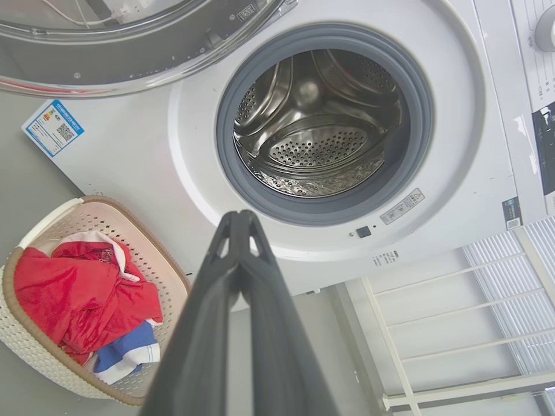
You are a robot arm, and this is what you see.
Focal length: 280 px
Okay, pixel 378,248 versus pixel 60,33: which one's closer to the camera? Use a full sentence.
Comparing how far pixel 378,248 and pixel 60,33 are from the camera, the nearer is pixel 60,33.
Distance from camera to pixel 23,221: does it exceed 10 inches? True or false?
True
What's the camera depth reading for pixel 117,366? A rough figure will do. Use a full sentence.
Pixel 117,366 appears at a camera distance of 17 inches.
